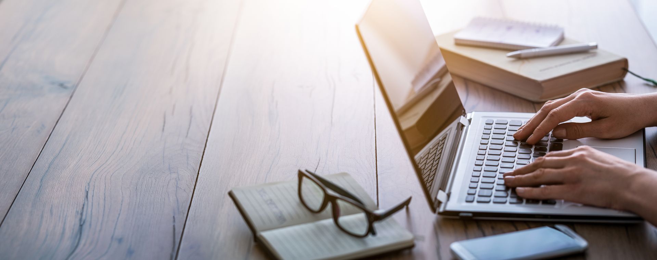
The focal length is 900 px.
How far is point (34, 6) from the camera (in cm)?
171.0
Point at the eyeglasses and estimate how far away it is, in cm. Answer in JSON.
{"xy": [341, 204], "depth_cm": 95.3}
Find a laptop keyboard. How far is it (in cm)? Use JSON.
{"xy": [504, 162], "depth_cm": 102.5}
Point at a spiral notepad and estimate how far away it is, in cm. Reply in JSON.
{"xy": [508, 34], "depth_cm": 136.4}
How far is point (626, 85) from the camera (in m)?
1.28
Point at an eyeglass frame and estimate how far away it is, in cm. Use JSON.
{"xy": [344, 198], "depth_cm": 89.9}
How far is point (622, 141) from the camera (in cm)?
107.7
